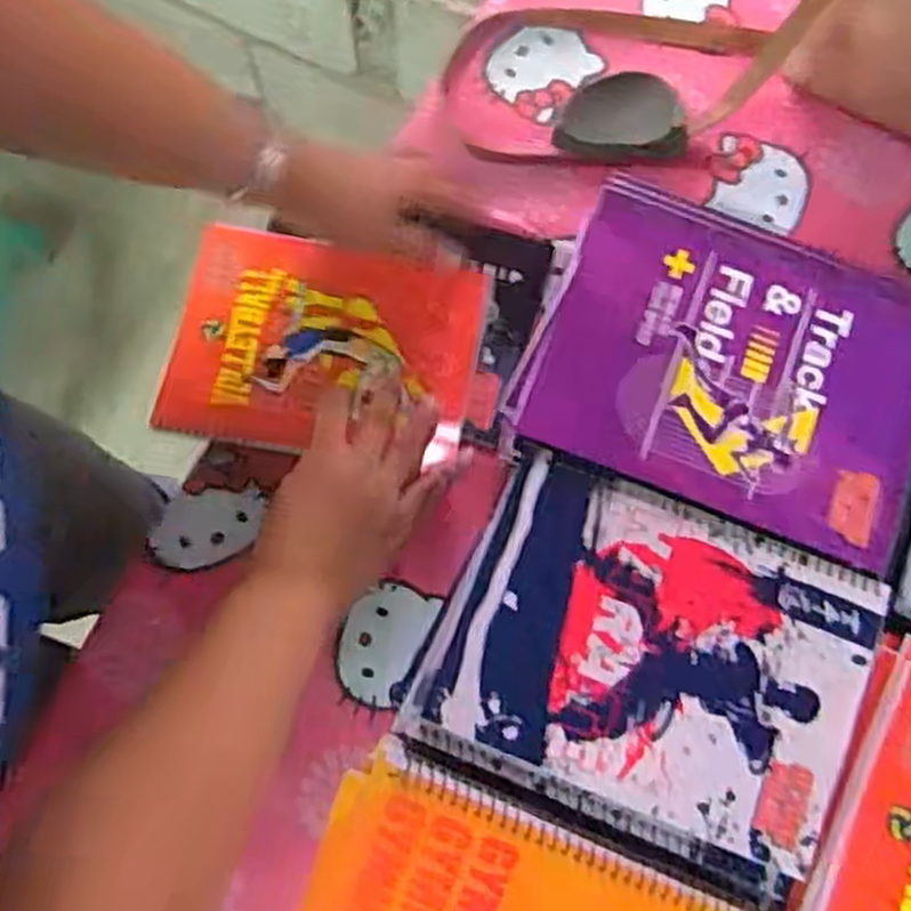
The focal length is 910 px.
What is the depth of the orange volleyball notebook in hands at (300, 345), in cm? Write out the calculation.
Edges: (175, 330), (495, 382)
True size: about 21.5 cm
Apparent size = sqrt((495 - 175)^2 + (382 - 330)^2) = 324 px
Distance = focal length * true size / apparent size = 910 * 21.5 / 324 = 60.4 cm
